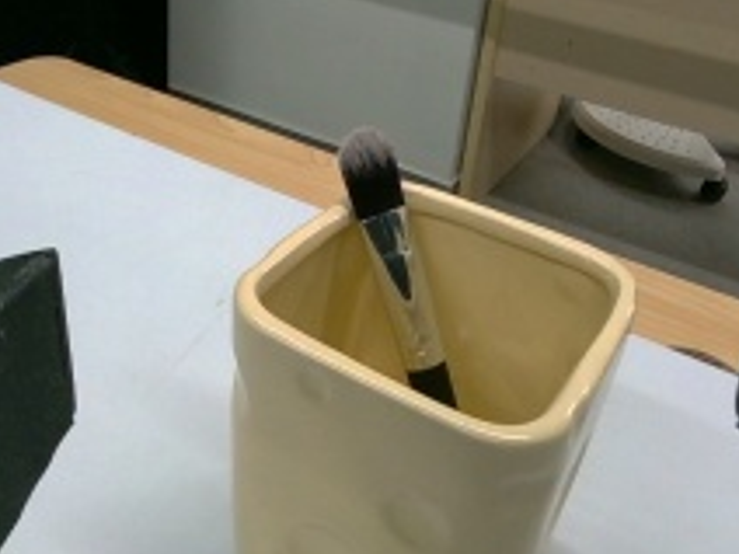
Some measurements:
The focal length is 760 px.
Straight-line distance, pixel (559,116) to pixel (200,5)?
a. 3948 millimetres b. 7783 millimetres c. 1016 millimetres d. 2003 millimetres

c

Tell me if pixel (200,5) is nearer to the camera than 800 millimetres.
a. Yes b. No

b

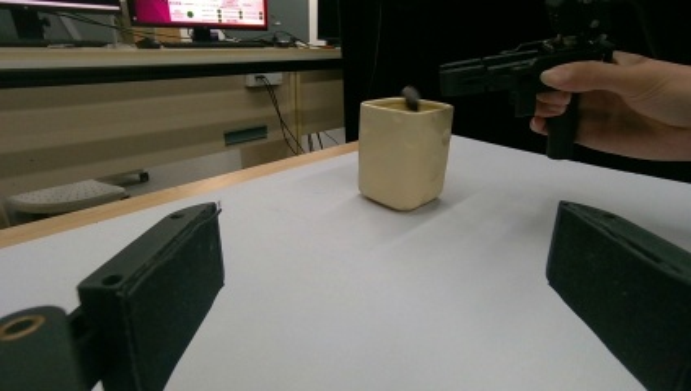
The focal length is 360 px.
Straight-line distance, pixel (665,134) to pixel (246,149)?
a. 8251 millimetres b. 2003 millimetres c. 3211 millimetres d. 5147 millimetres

b

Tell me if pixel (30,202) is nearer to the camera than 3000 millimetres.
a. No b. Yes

b

